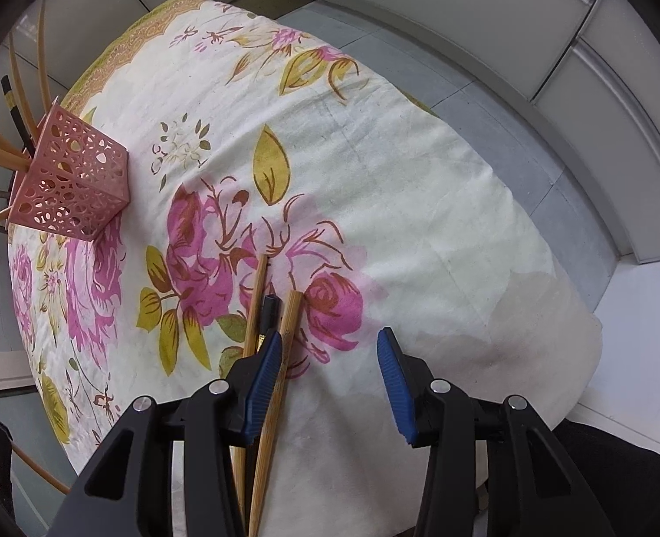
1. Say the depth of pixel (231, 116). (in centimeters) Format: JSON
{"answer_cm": 15.9}
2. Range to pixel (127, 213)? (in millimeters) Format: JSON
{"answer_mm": 169}
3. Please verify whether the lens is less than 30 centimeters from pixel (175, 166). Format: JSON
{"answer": true}
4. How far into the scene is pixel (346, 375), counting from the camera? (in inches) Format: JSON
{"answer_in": 5.1}
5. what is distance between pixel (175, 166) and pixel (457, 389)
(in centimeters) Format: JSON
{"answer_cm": 21.1}
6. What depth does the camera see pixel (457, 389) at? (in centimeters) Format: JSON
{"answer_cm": 7.3}
